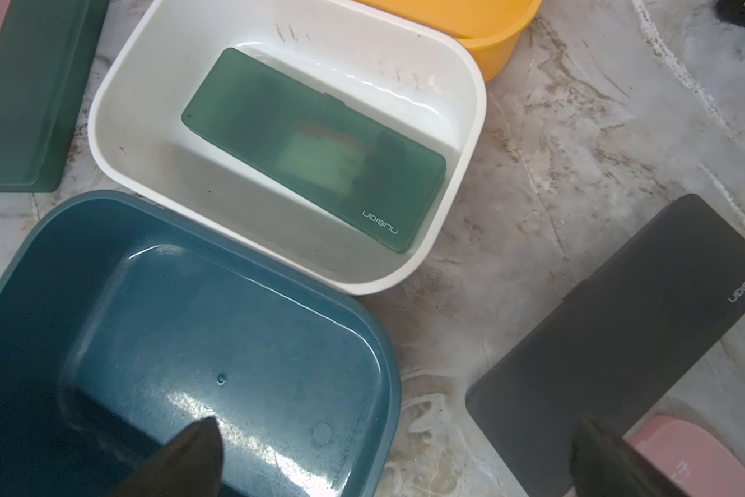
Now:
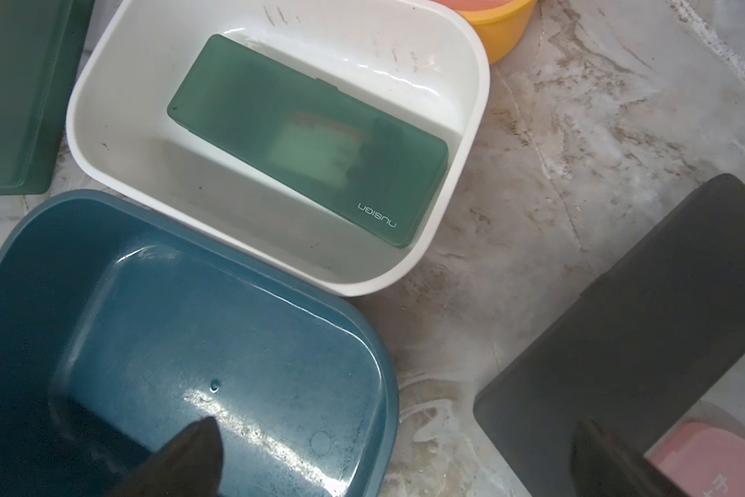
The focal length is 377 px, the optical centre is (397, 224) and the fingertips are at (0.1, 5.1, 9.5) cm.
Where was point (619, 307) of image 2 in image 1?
[597, 311]
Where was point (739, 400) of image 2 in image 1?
[701, 396]
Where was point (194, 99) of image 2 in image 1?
[207, 108]
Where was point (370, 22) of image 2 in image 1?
[376, 45]
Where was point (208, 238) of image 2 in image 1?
[223, 237]
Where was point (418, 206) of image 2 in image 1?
[418, 214]
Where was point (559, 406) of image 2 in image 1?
[543, 399]
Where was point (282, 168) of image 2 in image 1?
[290, 175]
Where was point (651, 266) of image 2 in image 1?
[626, 274]
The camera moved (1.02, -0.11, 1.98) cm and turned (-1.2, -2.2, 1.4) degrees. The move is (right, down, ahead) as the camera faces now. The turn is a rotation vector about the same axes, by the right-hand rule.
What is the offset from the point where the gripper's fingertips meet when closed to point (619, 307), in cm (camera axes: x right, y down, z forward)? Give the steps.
In image 1: (597, 311)
Lens distortion: small
With the camera's turn undone = (597, 311) rotated by (1.2, 2.2, -1.4) degrees = (617, 299)
Parallax in y = 299 - 307 = -8 px, too small to triangulate
Depth ~ 20.8 cm
Right of the camera ~ 12.3 cm
Down from the camera ~ 4.3 cm
From the fingertips = (right, down, depth) - fingertips = (12.3, 4.3, 20.8) - (0.1, 5.1, 9.5) = (12.2, -0.8, 11.3) cm
Is that point where the fingertips would close? no
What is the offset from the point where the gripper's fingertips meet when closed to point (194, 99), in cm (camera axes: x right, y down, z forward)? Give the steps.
In image 1: (207, 108)
Lens distortion: small
With the camera's turn undone = (207, 108) rotated by (1.2, 2.2, -1.4) degrees = (221, 106)
Parallax in x = 221 - 194 = 27 px
Pixels from centre = 221 - 397 = -176 px
Depth = (focal length * move right - pixels from centre * move ahead) / parallax = (377 * 1.02 - (-176) * 1.98) / 27 = (384.54 - (-348.48)) / 27 = 733.02 / 27 = 27.1 cm
Right of the camera ~ -14.6 cm
Down from the camera ~ -8.4 cm
From the fingertips = (right, down, depth) - fingertips = (-14.6, -8.4, 27.1) - (0.1, 5.1, 9.5) = (-14.7, -13.5, 17.6) cm
Is that point where the fingertips would close? no
